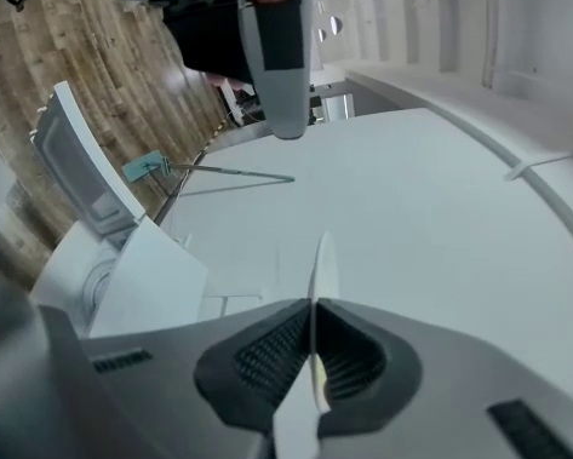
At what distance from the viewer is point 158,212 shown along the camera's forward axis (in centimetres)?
117.6

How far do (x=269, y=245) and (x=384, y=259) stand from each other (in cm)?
39.1

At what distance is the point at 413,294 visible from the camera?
15.87 inches

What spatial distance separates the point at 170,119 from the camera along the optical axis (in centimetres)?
119.7

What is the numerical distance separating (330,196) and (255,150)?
78.9 cm

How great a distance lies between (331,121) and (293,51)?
4.611 ft

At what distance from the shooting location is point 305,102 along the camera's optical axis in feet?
0.32

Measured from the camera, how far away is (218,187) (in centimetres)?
106.8

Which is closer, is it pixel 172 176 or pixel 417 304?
pixel 417 304

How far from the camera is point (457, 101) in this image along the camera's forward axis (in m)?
0.88

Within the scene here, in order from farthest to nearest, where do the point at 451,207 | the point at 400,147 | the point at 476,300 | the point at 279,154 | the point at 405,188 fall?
the point at 279,154 > the point at 400,147 > the point at 405,188 > the point at 451,207 > the point at 476,300

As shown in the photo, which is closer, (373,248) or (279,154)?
(373,248)

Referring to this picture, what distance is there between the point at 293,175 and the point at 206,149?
1.25 metres

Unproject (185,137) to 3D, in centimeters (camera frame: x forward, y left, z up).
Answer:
(139.0, 89.1, 75.9)

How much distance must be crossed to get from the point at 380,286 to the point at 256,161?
1.00m

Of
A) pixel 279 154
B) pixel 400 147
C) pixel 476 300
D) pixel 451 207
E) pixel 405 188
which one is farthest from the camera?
pixel 279 154

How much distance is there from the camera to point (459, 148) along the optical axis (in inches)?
25.23

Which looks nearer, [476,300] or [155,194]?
[476,300]

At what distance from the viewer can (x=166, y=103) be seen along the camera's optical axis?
1.13m

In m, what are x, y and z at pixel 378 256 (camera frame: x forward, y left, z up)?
(0.505, -0.272, -0.086)

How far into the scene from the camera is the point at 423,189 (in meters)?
0.58

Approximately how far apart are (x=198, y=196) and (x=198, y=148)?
30.60 inches

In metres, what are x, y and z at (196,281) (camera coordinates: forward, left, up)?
(0.540, 0.273, -0.160)
